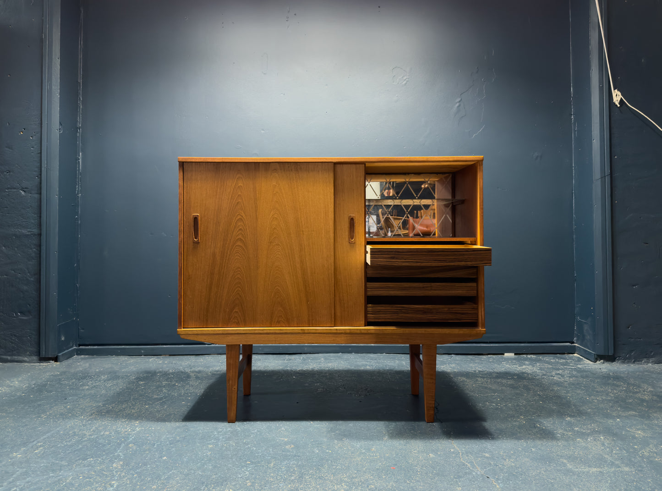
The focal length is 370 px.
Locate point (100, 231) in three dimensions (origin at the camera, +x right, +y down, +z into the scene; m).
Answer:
(-1.67, -0.10, 2.67)

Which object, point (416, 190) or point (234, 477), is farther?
point (416, 190)

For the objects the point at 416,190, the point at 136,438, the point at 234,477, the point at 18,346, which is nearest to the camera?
the point at 234,477

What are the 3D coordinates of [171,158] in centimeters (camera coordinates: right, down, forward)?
(-116, -64, 268)

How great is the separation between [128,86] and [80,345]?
1908 millimetres

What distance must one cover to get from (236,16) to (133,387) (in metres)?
2.57

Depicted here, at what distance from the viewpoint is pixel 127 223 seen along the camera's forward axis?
2.67 metres

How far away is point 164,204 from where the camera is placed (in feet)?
8.81

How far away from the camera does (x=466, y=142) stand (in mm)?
2707

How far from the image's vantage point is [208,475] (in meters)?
1.25

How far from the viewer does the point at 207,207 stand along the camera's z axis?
1.62 m

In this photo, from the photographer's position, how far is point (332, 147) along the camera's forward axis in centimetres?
270

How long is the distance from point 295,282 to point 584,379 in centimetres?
182

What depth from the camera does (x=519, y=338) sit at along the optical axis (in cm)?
268

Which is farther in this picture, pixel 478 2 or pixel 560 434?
pixel 478 2

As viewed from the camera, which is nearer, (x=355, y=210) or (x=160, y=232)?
(x=355, y=210)

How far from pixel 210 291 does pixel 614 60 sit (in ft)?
9.77

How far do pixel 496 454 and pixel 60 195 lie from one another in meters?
2.95

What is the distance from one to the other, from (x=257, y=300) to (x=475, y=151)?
199 centimetres

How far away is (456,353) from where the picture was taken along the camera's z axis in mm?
2656

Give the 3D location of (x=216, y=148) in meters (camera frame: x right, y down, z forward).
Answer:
(-0.84, -0.71, 2.70)

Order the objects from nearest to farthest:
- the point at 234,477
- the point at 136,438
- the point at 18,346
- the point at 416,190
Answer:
the point at 234,477
the point at 136,438
the point at 416,190
the point at 18,346

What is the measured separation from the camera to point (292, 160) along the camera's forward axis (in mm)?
1635
